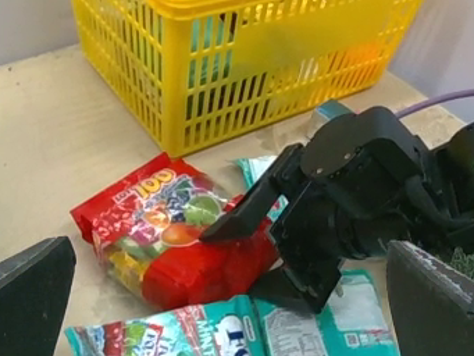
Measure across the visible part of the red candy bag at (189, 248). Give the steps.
Physical size ≈ 16.9 cm
Endpoints: (117, 182), (238, 293)
Size in pixels = √((238 - 117)² + (293 - 182)²) = 164 px
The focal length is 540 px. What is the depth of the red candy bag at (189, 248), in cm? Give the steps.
Distance from the camera = focal length × physical size / size in pixels = 540 × 16.9 / 164 = 55.6 cm
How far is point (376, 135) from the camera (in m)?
0.342
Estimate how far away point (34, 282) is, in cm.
12.1
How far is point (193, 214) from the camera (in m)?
0.541
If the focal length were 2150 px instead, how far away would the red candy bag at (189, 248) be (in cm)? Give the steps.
Distance from the camera = focal length × physical size / size in pixels = 2150 × 16.9 / 164 = 221.6 cm
